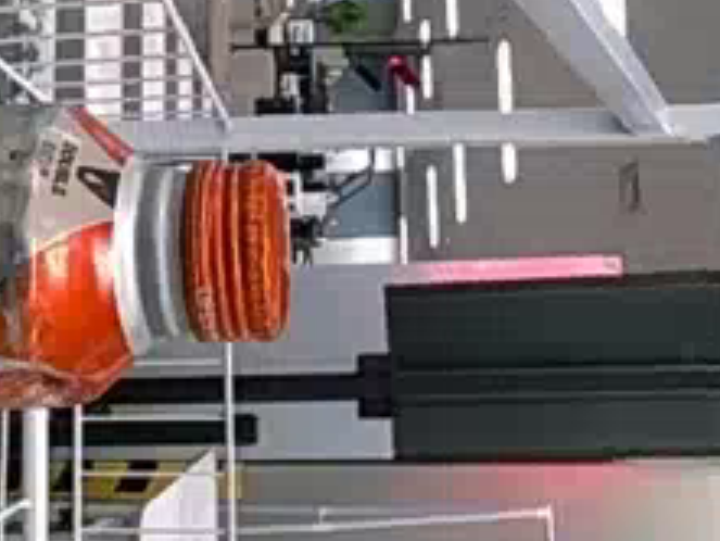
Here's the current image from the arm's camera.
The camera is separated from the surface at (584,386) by 4.2 feet.
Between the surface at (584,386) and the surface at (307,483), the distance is 3.1 feet.
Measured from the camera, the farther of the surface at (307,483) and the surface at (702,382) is the surface at (307,483).
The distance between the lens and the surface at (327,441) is 6.4 feet.
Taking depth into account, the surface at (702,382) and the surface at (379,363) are 1.8 feet apart.
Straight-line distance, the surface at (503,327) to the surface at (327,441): 2.7 feet.
